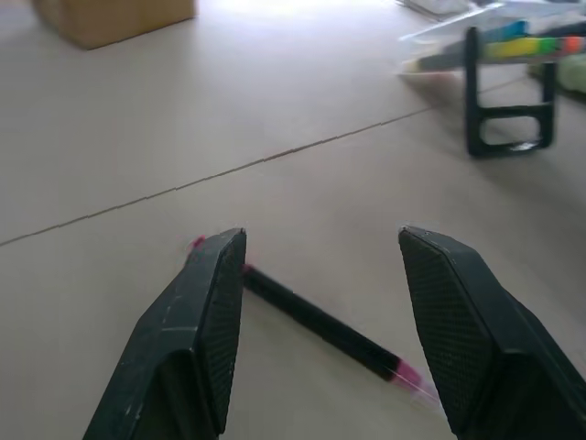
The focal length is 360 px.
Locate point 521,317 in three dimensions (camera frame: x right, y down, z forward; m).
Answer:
(0.040, 0.017, 0.062)

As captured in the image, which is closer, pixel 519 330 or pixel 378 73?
pixel 519 330

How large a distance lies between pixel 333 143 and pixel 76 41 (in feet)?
0.85

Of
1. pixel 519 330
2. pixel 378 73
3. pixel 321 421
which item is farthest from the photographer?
pixel 378 73

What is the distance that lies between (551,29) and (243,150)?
0.23 meters

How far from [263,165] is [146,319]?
19.2 centimetres

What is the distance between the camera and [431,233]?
94 millimetres

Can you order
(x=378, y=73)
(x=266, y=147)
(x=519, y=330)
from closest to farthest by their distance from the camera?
1. (x=519, y=330)
2. (x=266, y=147)
3. (x=378, y=73)

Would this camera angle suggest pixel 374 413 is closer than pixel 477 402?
No

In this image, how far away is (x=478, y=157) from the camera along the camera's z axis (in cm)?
27.9

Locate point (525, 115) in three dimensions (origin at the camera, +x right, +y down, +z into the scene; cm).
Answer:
(18.6, -8.5, 28.3)

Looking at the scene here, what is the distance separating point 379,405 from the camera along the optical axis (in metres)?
0.15

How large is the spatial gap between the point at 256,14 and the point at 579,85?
0.35 m

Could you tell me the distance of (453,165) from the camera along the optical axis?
0.27 metres

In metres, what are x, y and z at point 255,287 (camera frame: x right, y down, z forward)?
(-0.018, 0.033, 0.181)

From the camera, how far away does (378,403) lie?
0.15 metres

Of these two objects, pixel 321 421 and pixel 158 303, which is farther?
pixel 321 421

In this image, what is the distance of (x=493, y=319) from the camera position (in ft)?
0.20

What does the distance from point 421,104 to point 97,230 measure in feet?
0.93

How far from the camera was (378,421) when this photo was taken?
0.467ft

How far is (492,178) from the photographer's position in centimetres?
26.7

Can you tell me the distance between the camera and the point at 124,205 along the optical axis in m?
0.21

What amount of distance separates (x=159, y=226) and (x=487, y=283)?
17.5 centimetres
